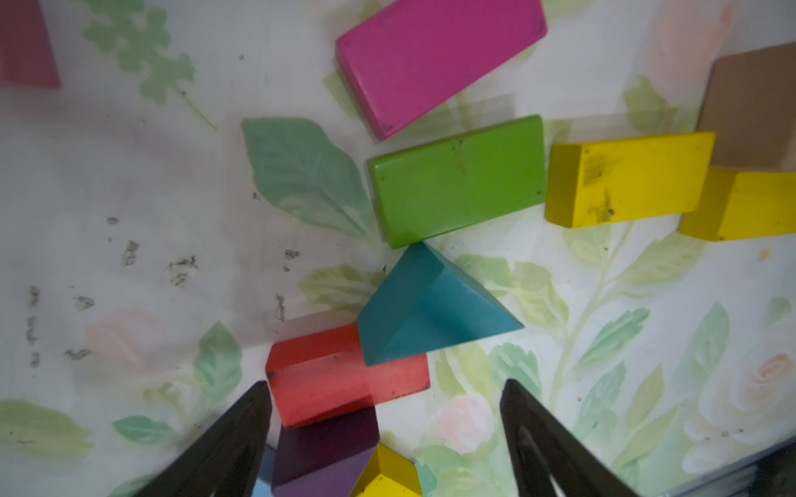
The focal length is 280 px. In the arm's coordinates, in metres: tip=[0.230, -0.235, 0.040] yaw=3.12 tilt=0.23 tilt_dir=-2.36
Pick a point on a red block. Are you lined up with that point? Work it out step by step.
Red block: at (319, 383)
Spot straight below the gripper: (384, 371)
Error right in the picture ≈ -0.024 m
Error up in the picture ≈ -0.002 m
Picture right, in the arm's axes = (cos(yaw), sin(yaw)) = (cos(3.12), sin(3.12)) = (-1.000, 0.022)
Picture up, in the arm's axes = (-sin(yaw), cos(yaw)) = (-0.022, -1.000)
Move = error right * picture right + error up * picture up = -0.024 * (-1.000, 0.022) + (-0.002) * (-0.022, -1.000) = (0.024, 0.001) m
New position = tip + move = (0.230, -0.235) + (0.024, 0.001) = (0.254, -0.234) m
Distance to move = sqrt(0.024^2 + 0.001^2) = 0.024 m
Lined up (within 0.02 m)? 0.024 >= 0.02, so no
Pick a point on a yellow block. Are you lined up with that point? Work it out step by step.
Yellow block: at (629, 180)
Spot straight below the gripper: (384, 371)
Error right in the picture ≈ 0.096 m
Error up in the picture ≈ 0.064 m
Picture right, in the arm's axes = (cos(yaw), sin(yaw)) = (cos(3.12), sin(3.12)) = (-1.000, 0.022)
Picture up, in the arm's axes = (-sin(yaw), cos(yaw)) = (-0.022, -1.000)
Move = error right * picture right + error up * picture up = 0.096 * (-1.000, 0.022) + 0.064 * (-0.022, -1.000) = (-0.097, -0.062) m
New position = tip + move = (0.230, -0.235) + (-0.097, -0.062) = (0.133, -0.297) m
Distance to move = sqrt((-0.097)^2 + (-0.062)^2) = 0.115 m
Lined up (within 0.02 m)? 0.115 >= 0.02, so no
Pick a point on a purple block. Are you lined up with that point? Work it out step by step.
Purple block: at (323, 451)
Spot straight below the gripper: (384, 371)
Error right in the picture ≈ -0.024 m
Error up in the picture ≈ -0.023 m
Picture right, in the arm's axes = (cos(yaw), sin(yaw)) = (cos(3.12), sin(3.12)) = (-1.000, 0.022)
Picture up, in the arm's axes = (-sin(yaw), cos(yaw)) = (-0.022, -1.000)
Move = error right * picture right + error up * picture up = -0.024 * (-1.000, 0.022) + (-0.023) * (-0.022, -1.000) = (0.025, 0.022) m
New position = tip + move = (0.230, -0.235) + (0.025, 0.022) = (0.255, -0.213) m
Distance to move = sqrt(0.025^2 + 0.022^2) = 0.033 m
Lined up (within 0.02 m)? 0.033 >= 0.02, so no
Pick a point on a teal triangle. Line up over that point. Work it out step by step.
Teal triangle: at (430, 305)
Spot straight below the gripper: (384, 371)
Error right in the picture ≈ 0.013 m
Error up in the picture ≈ 0.031 m
Picture right, in the arm's axes = (cos(yaw), sin(yaw)) = (cos(3.12), sin(3.12)) = (-1.000, 0.022)
Picture up, in the arm's axes = (-sin(yaw), cos(yaw)) = (-0.022, -1.000)
Move = error right * picture right + error up * picture up = 0.013 * (-1.000, 0.022) + 0.031 * (-0.022, -1.000) = (-0.014, -0.031) m
New position = tip + move = (0.230, -0.235) + (-0.014, -0.031) = (0.216, -0.266) m
Distance to move = sqrt((-0.014)^2 + (-0.031)^2) = 0.034 m
Already lined up (within 0.02 m)? 0.034 >= 0.02, so no
